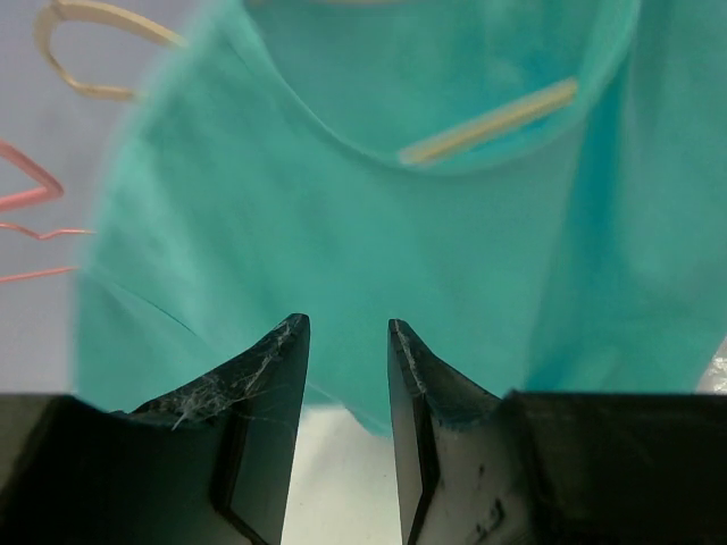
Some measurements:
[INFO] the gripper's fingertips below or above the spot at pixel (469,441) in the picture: above
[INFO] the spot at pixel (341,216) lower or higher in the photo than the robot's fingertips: higher
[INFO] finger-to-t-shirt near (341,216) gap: 92 mm
